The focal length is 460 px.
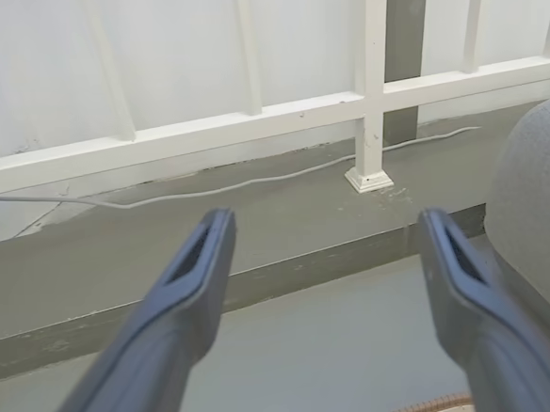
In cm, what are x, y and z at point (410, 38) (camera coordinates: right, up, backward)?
(28.4, 35.4, -93.8)

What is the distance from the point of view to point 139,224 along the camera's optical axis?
0.845 m

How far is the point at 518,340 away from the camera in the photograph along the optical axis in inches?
2.67

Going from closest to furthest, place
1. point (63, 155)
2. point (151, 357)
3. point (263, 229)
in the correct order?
point (151, 357) → point (63, 155) → point (263, 229)

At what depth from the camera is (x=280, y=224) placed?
80.2 centimetres

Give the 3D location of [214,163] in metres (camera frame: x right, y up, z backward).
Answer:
(-0.132, 0.095, -1.023)

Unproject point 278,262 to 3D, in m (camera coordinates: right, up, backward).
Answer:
(0.006, -0.089, -0.725)

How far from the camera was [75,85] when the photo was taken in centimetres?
87.5

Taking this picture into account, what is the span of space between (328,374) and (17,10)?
2.524 ft

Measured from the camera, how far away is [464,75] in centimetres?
80.4

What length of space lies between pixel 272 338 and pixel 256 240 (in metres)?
0.164

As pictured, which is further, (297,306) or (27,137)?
(27,137)

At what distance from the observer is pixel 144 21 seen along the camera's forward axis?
0.847 m

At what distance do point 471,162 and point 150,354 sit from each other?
0.939m

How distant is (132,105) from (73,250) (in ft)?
0.995

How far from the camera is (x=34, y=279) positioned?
74.9 centimetres

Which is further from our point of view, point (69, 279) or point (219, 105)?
point (219, 105)

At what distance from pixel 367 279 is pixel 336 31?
53.0 centimetres

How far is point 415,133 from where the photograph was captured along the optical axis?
3.417ft

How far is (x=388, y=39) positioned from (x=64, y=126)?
675 millimetres

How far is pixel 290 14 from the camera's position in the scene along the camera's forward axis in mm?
910

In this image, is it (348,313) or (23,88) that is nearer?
(348,313)

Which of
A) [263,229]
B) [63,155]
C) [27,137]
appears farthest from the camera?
[27,137]
